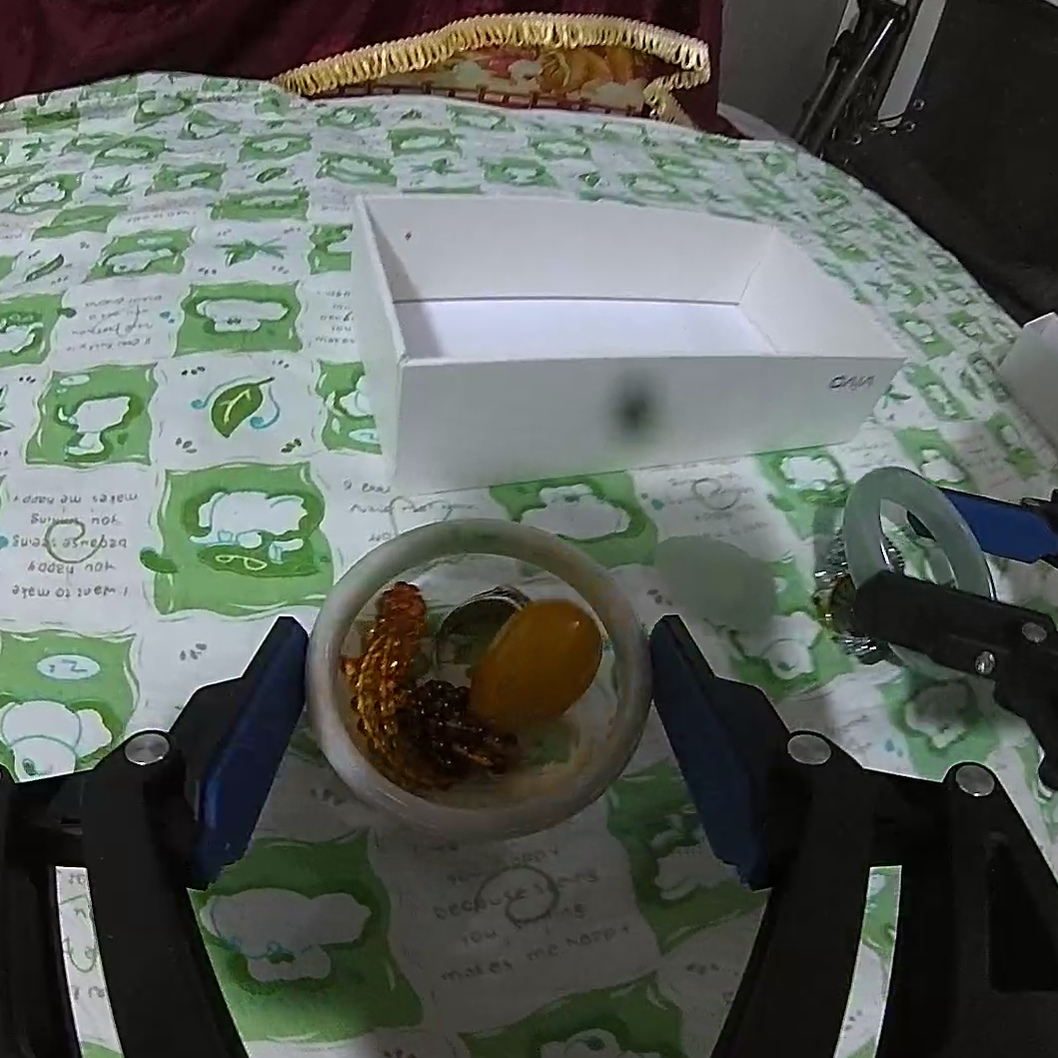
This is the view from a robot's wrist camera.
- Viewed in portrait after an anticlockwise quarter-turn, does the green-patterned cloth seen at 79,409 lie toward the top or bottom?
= bottom
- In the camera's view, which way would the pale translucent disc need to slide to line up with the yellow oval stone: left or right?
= left
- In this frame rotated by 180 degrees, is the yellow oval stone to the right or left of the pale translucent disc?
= right
